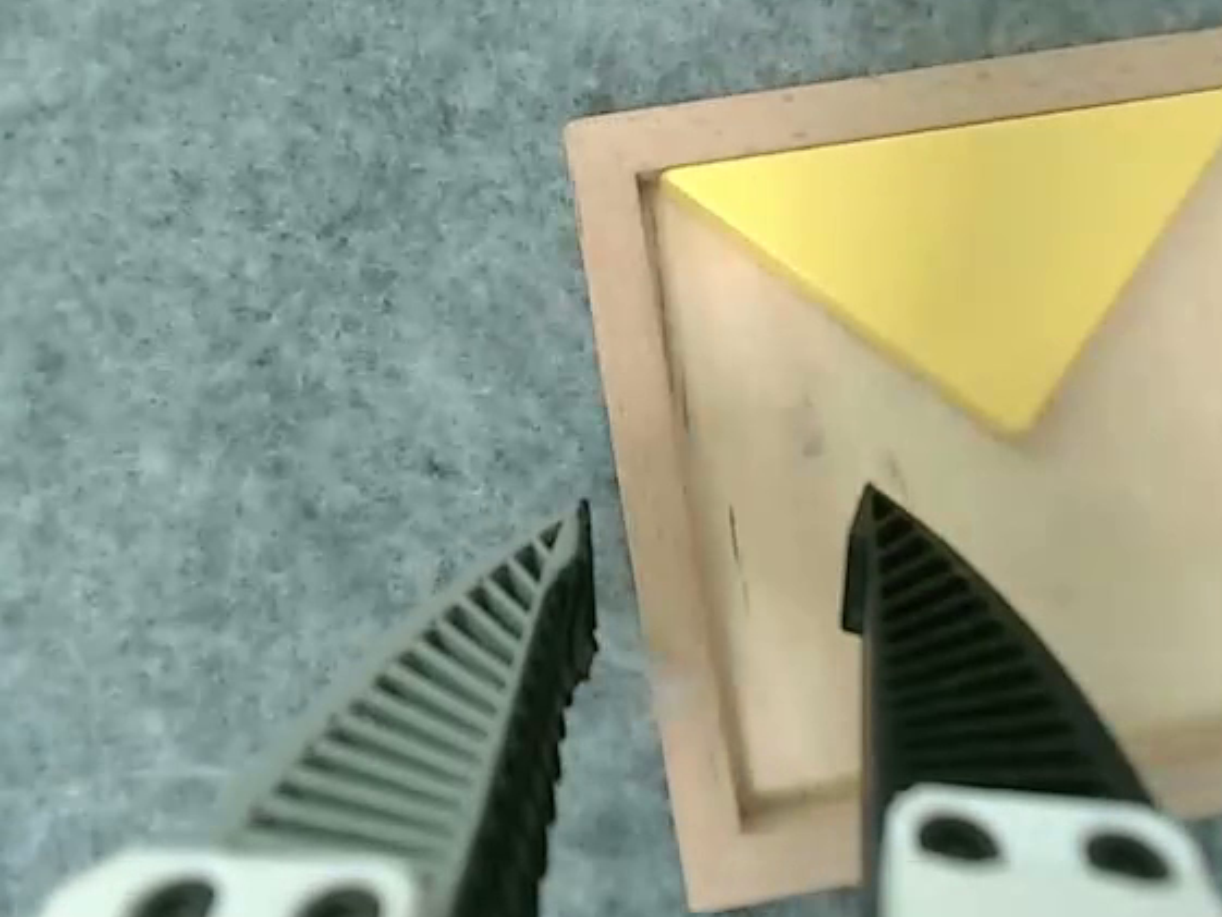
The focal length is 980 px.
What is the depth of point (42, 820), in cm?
15.3
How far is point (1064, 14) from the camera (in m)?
0.166
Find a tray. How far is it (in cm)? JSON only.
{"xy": [671, 595], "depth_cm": 15.5}
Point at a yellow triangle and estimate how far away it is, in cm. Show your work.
Pixel: (979, 245)
Edges: (959, 128), (1002, 430)
Size in the image = sqrt((1002 - 959)^2 + (430 - 128)^2) = 305 px
Physical size ≈ 4.8 cm
Distance from the camera = focal length * physical size / size in the image = 980 * 4.8 / 305 = 15.4 cm
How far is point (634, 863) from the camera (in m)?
0.156
